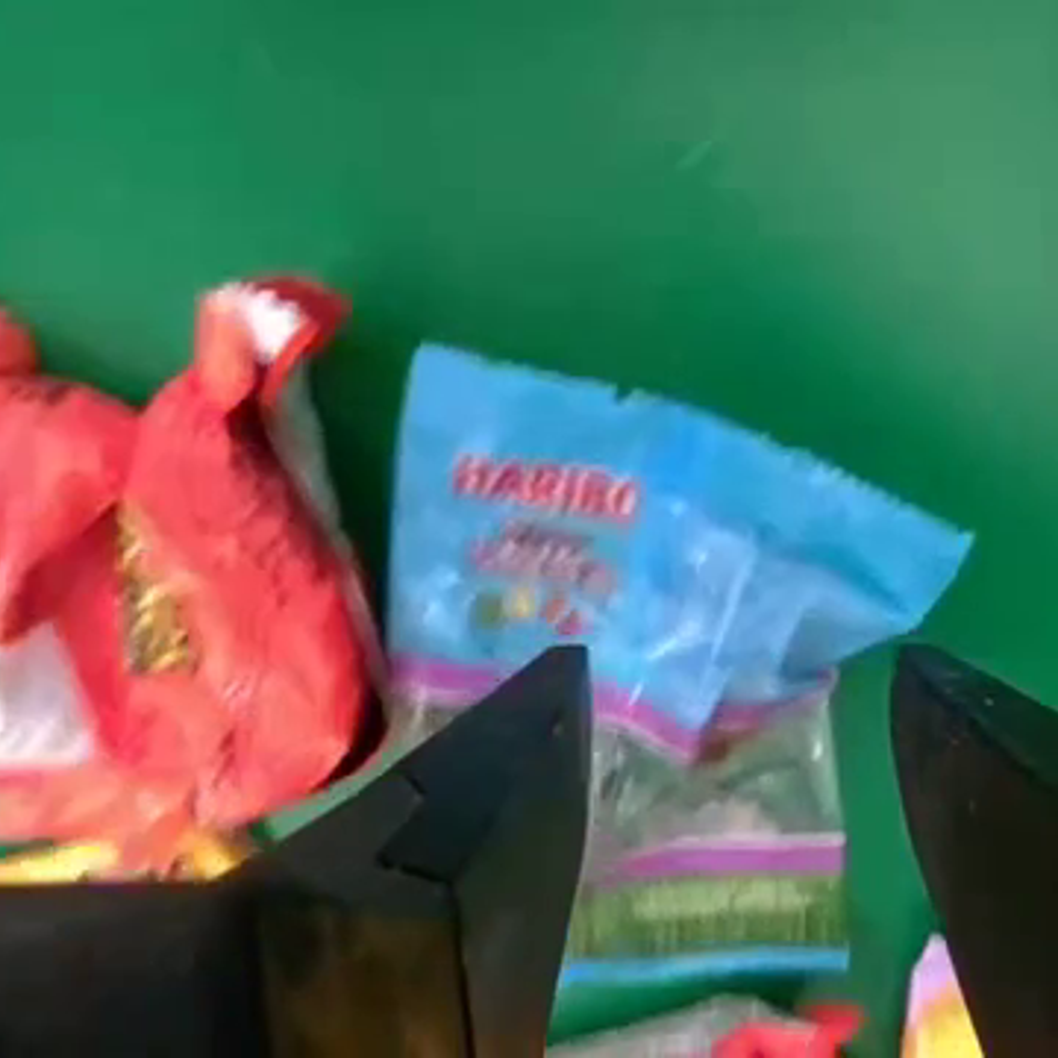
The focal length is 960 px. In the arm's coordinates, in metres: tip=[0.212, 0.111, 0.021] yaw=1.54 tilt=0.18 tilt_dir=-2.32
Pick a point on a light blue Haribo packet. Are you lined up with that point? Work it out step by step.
Light blue Haribo packet: at (650, 636)
Where the gripper would land: (762, 635)
Error right in the picture ≈ -0.015 m
Error up in the picture ≈ -0.001 m
Picture right, in the arm's axes = (cos(yaw), sin(yaw)) = (cos(1.54), sin(1.54)) = (0.031, 1.000)
Picture up, in the arm's axes = (-sin(yaw), cos(yaw)) = (-1.000, 0.031)
Move = error right × picture right + error up × picture up = -0.015 × (0.031, 1.000) + (-0.001) × (-1.000, 0.031) = (0.001, -0.015) m
Target = tip + move = (0.212, 0.111) + (0.001, -0.015) = (0.213, 0.096) m
Length of the move = √(0.001² + (-0.015)²) = 0.015 m
Lined up (within 0.02 m)? 0.015 < 0.02, so yes
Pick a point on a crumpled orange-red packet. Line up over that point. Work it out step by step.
Crumpled orange-red packet: at (92, 589)
Where the gripper would land: (762, 635)
Error right in the picture ≈ -0.091 m
Error up in the picture ≈ 0.004 m
Picture right, in the arm's axes = (cos(yaw), sin(yaw)) = (cos(1.54), sin(1.54)) = (0.031, 1.000)
Picture up, in the arm's axes = (-sin(yaw), cos(yaw)) = (-1.000, 0.031)
Move = error right × picture right + error up × picture up = -0.091 × (0.031, 1.000) + 0.004 × (-1.000, 0.031) = (-0.007, -0.091) m
Target = tip + move = (0.212, 0.111) + (-0.007, -0.091) = (0.205, 0.020) m
Length of the move = √((-0.007)² + (-0.091)²) = 0.091 m
Already lined up (within 0.02 m)? 0.091 ≥ 0.02, so no
